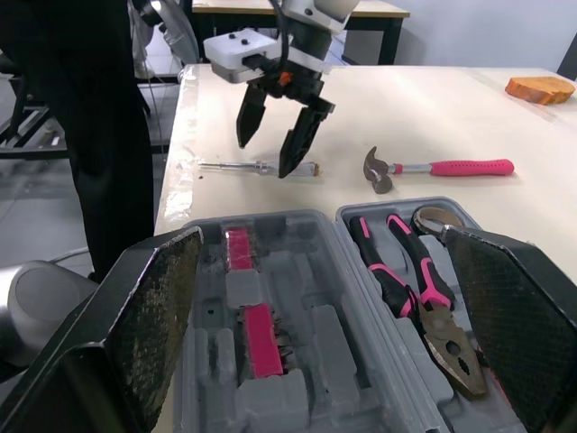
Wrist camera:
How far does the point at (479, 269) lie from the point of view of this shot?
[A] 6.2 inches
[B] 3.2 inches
[B] 3.2 inches
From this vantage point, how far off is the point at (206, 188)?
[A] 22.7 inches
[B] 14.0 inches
[B] 14.0 inches
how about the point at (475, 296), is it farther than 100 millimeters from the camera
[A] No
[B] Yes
[A] No
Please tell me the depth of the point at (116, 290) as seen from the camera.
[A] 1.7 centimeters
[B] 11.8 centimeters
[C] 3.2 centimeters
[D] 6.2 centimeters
[D] 6.2 centimeters
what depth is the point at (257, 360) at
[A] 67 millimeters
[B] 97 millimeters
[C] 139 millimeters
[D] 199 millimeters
[D] 199 millimeters
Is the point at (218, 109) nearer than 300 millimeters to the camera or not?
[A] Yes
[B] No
[B] No
